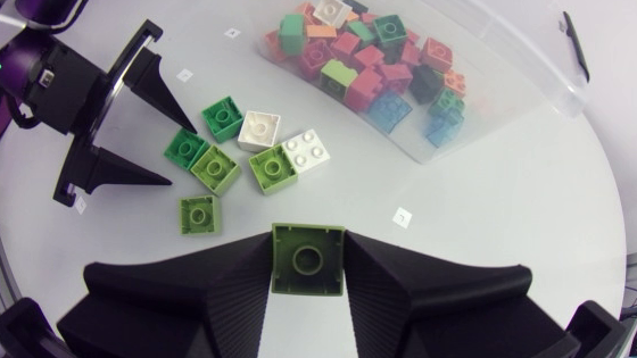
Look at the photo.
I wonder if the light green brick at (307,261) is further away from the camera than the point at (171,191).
Nope
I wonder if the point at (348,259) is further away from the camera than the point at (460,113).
Nope
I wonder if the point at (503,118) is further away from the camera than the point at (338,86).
Nope
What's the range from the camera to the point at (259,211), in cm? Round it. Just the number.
22
